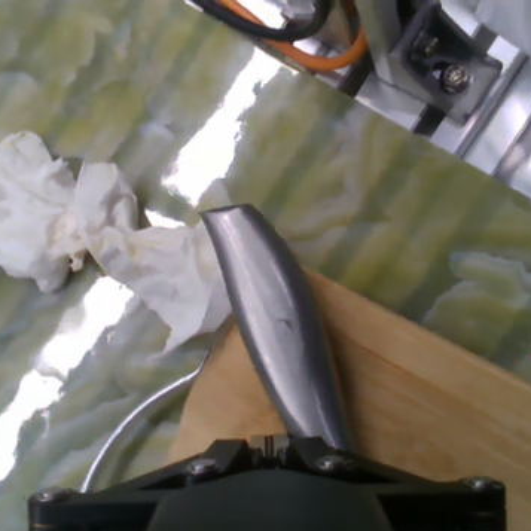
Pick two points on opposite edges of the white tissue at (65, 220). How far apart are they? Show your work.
Physical size ≈ 6.4 cm
Edge pixels: (44, 290), (84, 164)
Size in the image = √((84 - 44)² + (290 - 164)²) = 132 px
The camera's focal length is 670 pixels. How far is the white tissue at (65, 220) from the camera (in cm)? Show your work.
Distance from the camera = focal length · physical size / size in the image = 670 · 6.4 / 132 = 32.5 cm
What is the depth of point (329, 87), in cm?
30.9
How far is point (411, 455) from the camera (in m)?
0.26
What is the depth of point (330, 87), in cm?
30.9
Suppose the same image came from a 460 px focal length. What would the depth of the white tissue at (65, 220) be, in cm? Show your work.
Distance from the camera = focal length · physical size / size in the image = 460 · 6.4 / 132 = 22.3 cm
